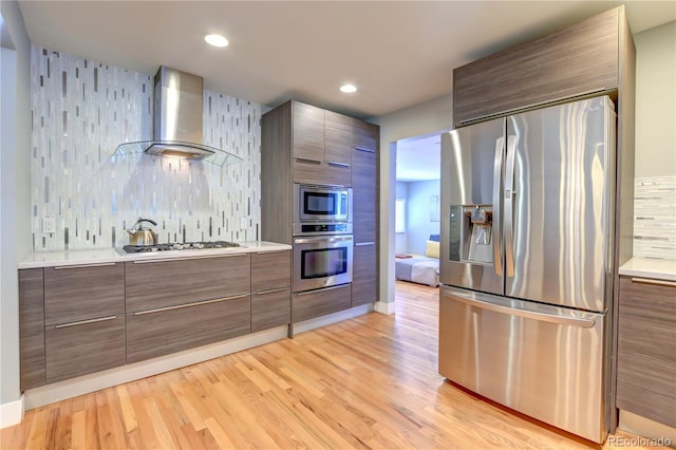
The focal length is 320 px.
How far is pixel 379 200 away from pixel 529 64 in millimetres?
2220

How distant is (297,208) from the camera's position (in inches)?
125

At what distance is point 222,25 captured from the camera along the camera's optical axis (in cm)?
206

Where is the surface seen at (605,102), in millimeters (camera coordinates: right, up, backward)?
(1368, 623, -1628)

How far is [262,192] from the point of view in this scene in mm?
3537

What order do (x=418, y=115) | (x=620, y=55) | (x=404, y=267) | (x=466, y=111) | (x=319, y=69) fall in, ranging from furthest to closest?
1. (x=404, y=267)
2. (x=418, y=115)
3. (x=319, y=69)
4. (x=466, y=111)
5. (x=620, y=55)

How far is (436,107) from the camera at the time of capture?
329 centimetres

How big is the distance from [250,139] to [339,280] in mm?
1827

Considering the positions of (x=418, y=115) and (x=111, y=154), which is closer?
(x=111, y=154)

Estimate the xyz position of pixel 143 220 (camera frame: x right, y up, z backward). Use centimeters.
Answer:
(-165, 4, -271)

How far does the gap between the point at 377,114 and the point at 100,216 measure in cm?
301

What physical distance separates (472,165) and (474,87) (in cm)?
57

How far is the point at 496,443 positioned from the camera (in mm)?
1702

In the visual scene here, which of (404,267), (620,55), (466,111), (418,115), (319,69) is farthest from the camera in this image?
(404,267)

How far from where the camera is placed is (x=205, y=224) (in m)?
3.16

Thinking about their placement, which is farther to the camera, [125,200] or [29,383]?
[125,200]

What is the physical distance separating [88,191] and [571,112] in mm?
3369

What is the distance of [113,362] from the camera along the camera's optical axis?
7.11ft

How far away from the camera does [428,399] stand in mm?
2102

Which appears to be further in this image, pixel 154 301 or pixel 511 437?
pixel 154 301

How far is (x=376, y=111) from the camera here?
375 centimetres

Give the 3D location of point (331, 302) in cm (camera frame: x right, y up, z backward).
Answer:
(-7, -84, -347)

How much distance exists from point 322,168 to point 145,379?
2.37 meters
